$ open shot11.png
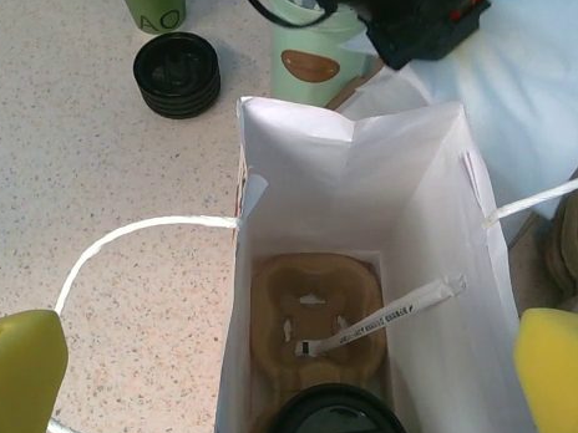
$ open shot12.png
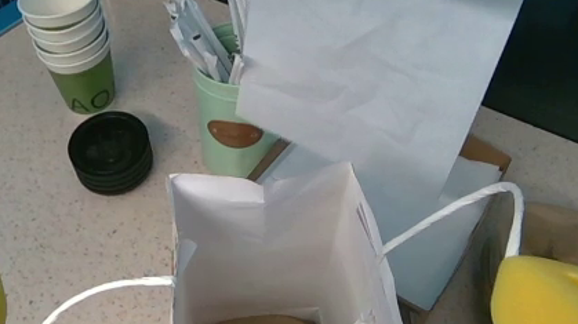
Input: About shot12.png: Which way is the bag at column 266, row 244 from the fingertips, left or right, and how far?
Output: Right 0.6 in
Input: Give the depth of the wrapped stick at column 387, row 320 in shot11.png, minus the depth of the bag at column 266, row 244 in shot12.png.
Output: -2.0 in
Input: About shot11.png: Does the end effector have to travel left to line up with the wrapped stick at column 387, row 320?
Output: No
